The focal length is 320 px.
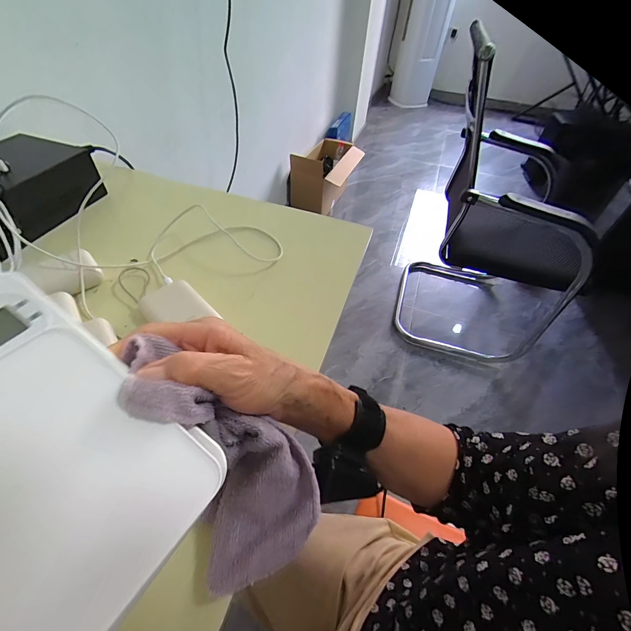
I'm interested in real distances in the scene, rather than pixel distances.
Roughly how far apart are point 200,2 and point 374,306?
1126 millimetres

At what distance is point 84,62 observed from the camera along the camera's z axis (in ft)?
3.311

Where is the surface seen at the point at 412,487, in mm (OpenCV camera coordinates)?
(95, 169, 318)

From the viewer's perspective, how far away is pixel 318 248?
654 millimetres

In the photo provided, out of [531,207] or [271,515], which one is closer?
[271,515]

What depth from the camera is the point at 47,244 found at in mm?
467

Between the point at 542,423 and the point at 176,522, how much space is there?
4.289 feet

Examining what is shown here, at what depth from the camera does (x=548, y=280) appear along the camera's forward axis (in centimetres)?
96.4

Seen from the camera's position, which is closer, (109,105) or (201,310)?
(201,310)

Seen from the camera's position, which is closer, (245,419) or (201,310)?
(245,419)

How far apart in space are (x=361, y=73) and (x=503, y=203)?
179.7 centimetres

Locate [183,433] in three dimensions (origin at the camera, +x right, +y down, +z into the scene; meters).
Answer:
(-0.073, 0.065, 0.178)

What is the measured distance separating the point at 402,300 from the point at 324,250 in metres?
0.911

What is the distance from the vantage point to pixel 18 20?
0.919 metres

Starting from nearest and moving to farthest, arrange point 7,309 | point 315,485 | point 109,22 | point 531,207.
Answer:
1. point 7,309
2. point 315,485
3. point 531,207
4. point 109,22

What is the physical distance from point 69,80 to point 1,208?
97.3 cm

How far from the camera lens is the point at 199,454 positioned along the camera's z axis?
0.178 metres

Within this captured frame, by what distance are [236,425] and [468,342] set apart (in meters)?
1.333

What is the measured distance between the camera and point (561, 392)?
122.3 centimetres

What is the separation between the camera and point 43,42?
3.148 ft

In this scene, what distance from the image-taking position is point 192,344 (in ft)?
0.725

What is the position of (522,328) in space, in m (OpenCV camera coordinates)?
(0.903, 0.059, 1.412)

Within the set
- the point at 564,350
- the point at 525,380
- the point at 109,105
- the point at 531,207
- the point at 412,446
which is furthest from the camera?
the point at 564,350
